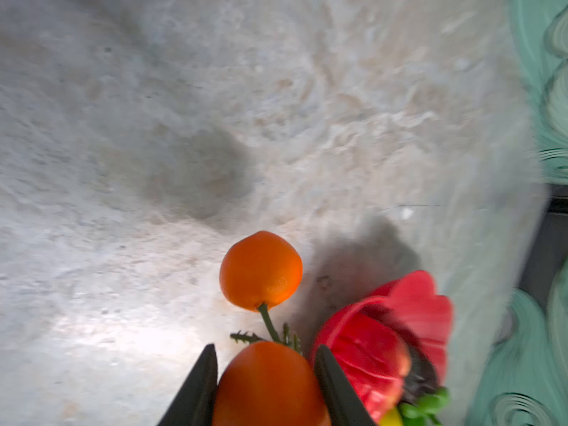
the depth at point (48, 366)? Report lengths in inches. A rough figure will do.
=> 5 inches
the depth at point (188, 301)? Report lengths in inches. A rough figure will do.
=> 6 inches
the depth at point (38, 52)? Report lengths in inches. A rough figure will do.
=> 4 inches
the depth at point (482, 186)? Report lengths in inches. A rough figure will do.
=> 16 inches
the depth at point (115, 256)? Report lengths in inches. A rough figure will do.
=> 5 inches
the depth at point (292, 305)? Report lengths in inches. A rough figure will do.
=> 8 inches
